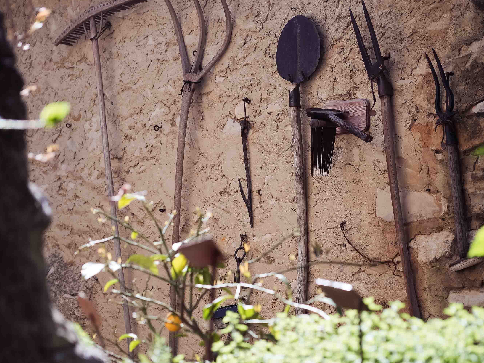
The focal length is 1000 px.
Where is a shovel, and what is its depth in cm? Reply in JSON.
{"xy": [297, 71], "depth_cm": 421.7}
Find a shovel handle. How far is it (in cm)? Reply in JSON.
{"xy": [299, 202], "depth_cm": 421.3}
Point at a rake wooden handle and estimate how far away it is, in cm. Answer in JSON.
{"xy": [108, 172], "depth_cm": 485.8}
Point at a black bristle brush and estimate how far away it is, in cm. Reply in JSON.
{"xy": [327, 136], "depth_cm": 415.8}
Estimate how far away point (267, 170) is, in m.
4.38
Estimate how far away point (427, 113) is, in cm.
393.5
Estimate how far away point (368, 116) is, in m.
4.06
